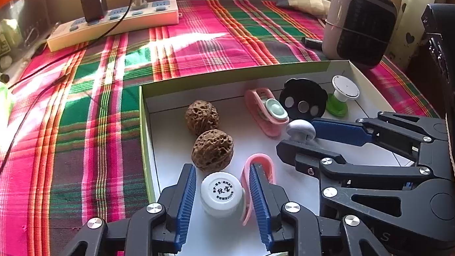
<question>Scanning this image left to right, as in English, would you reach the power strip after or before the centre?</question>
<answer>before</answer>
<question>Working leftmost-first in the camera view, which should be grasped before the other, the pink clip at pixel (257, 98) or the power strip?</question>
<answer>the power strip</answer>
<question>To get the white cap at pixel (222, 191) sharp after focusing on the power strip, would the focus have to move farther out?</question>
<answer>no</answer>
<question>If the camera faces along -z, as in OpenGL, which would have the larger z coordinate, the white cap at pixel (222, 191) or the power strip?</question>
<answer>the white cap</answer>
